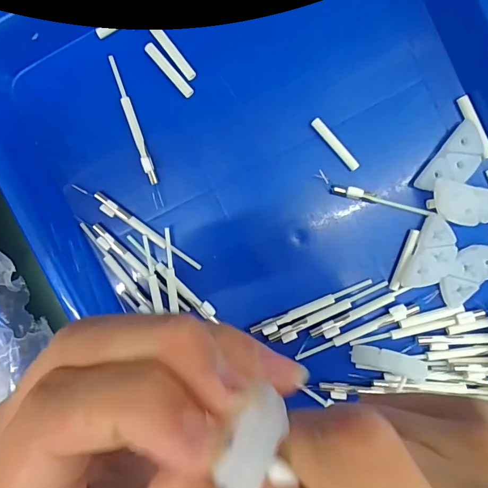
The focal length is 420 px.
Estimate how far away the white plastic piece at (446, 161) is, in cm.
21.0
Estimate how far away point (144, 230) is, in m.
0.225
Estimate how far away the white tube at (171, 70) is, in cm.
21.7
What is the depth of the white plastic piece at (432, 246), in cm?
21.4
